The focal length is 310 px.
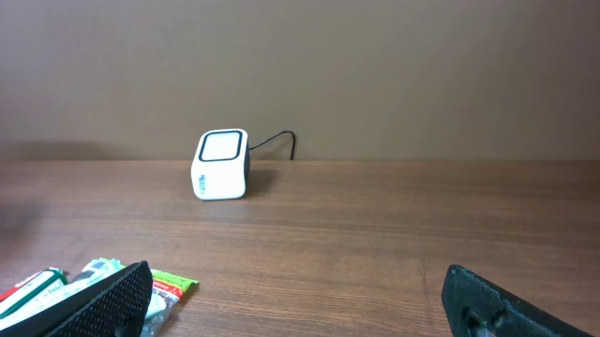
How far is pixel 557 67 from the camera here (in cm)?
49.1

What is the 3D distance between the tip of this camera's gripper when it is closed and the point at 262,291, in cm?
25.8

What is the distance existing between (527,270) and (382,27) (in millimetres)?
405

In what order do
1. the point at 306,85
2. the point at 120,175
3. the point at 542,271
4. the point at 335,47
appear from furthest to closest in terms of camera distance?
the point at 120,175 > the point at 306,85 > the point at 335,47 > the point at 542,271

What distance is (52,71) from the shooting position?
0.655 m

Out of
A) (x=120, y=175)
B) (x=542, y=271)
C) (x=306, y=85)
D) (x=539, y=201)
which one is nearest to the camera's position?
(x=542, y=271)

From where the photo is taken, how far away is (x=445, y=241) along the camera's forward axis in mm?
379

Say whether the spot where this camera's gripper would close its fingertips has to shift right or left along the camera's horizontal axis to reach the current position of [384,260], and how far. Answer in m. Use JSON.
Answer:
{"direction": "right", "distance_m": 0.103}

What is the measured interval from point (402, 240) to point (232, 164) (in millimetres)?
284

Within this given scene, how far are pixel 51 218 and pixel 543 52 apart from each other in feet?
2.790

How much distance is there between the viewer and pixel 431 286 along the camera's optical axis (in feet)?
1.046

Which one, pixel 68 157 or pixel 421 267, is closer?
pixel 421 267

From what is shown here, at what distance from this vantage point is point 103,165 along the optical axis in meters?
0.698

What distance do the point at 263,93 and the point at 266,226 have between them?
0.279m

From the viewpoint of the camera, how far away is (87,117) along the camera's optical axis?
27.33 inches

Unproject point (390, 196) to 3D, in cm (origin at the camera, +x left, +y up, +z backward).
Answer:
(-14.9, -4.6, -48.8)

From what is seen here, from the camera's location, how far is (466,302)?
0.082 metres

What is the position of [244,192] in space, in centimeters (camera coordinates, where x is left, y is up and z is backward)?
(8.9, -4.2, -51.1)

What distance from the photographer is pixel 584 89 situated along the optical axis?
0.498 m

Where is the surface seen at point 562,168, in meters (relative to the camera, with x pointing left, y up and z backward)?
(-0.465, -0.001, -0.529)

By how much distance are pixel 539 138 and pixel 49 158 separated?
3.596 ft

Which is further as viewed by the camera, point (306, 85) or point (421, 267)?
point (306, 85)

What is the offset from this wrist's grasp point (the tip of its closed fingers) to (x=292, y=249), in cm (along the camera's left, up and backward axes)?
(0.6, -7.0, -29.4)

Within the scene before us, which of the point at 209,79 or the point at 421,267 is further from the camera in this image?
the point at 209,79

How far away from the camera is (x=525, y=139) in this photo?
21.67 inches

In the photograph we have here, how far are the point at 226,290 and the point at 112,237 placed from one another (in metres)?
0.223

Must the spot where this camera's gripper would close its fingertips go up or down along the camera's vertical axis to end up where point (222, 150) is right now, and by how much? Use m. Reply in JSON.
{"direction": "up", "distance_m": 0.065}
